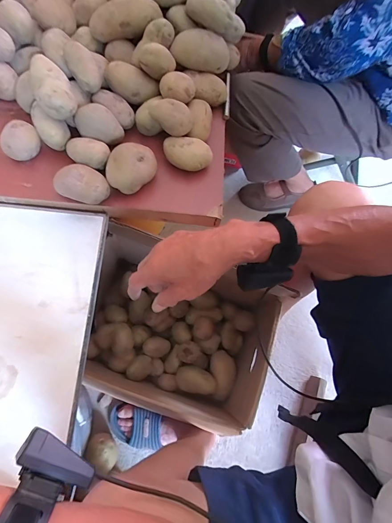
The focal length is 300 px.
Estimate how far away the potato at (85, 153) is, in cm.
45.2
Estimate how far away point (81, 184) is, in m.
0.426
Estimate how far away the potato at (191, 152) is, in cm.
48.5
